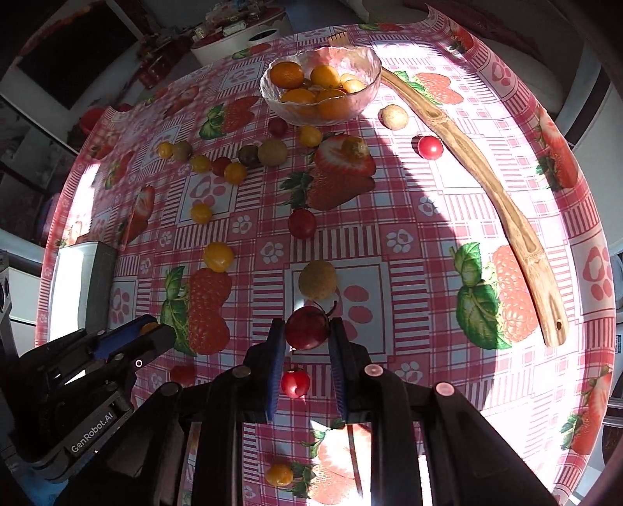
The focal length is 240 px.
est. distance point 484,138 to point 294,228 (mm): 209
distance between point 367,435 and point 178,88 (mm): 612
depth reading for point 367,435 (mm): 131
